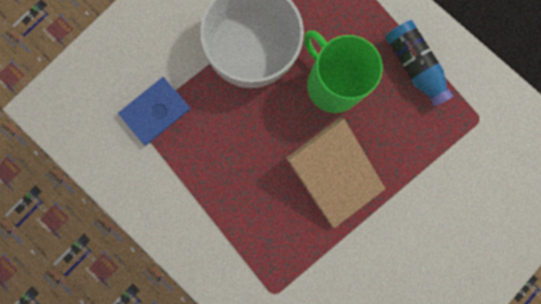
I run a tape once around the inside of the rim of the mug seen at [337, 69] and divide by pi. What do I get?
0.088 meters
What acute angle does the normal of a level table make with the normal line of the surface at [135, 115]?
0°
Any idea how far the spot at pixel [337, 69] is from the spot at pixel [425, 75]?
0.134 meters
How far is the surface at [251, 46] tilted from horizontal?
0°
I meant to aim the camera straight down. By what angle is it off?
7°
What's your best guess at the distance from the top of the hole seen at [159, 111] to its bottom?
0.004 meters
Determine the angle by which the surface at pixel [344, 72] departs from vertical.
90°
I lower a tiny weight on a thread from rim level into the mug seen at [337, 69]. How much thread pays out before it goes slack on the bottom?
0.101 meters
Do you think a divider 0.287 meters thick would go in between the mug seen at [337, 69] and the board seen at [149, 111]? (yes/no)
no
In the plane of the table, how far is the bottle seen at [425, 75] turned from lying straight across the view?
60°
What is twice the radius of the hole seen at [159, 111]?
0.025 meters
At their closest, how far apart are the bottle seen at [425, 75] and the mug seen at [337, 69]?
0.060 meters
